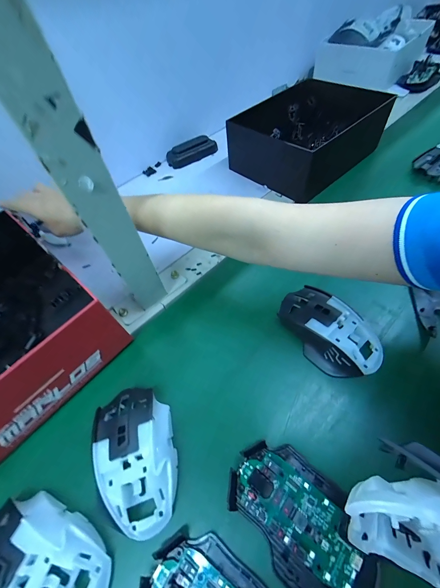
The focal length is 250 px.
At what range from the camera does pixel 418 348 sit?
289 mm

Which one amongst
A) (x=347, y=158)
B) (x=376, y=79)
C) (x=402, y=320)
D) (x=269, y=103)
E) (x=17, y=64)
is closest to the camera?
(x=17, y=64)

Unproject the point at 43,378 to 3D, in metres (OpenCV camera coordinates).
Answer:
(-0.164, 0.079, 0.234)

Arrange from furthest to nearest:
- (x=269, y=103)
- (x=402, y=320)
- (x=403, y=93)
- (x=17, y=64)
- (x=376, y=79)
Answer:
(x=376, y=79) → (x=403, y=93) → (x=269, y=103) → (x=402, y=320) → (x=17, y=64)

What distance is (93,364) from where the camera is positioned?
0.273m

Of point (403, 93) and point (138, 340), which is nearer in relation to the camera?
point (138, 340)

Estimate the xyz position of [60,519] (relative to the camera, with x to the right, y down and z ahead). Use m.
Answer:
(-0.129, 0.181, 0.202)

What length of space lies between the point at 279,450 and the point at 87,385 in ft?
0.707

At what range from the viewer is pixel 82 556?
189 millimetres

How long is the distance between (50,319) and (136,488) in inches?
9.17

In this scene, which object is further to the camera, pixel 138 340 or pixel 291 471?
pixel 138 340

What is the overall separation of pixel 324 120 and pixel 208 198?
416 mm

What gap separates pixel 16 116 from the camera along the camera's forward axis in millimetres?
140

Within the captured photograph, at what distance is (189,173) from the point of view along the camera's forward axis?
50.4cm

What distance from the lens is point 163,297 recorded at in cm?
33.3

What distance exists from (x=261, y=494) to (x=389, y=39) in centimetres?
90.1

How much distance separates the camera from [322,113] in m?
0.495

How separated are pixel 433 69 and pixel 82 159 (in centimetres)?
88.2

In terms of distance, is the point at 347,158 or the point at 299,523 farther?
the point at 347,158

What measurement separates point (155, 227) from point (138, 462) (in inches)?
8.99

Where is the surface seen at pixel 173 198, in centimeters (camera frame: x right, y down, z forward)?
(-5.2, -10.5, 27.8)

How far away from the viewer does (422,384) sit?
28.0 cm

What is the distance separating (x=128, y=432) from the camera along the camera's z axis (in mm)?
219
